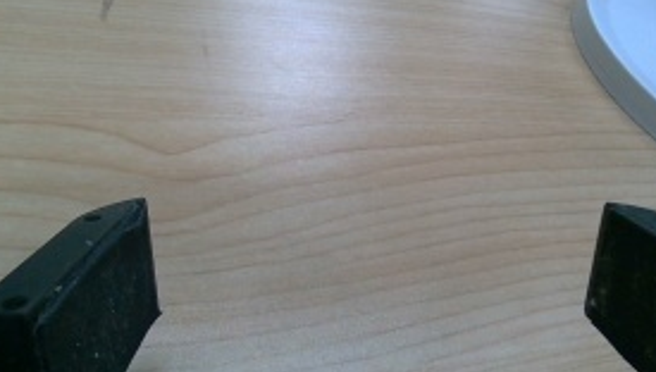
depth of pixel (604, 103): 0.223 m
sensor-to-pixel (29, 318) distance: 0.059 m
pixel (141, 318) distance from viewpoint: 0.089 m
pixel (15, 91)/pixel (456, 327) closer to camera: pixel (456, 327)
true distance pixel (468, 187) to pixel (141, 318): 0.116 m
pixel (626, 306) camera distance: 0.088 m
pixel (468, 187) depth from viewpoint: 0.171 m
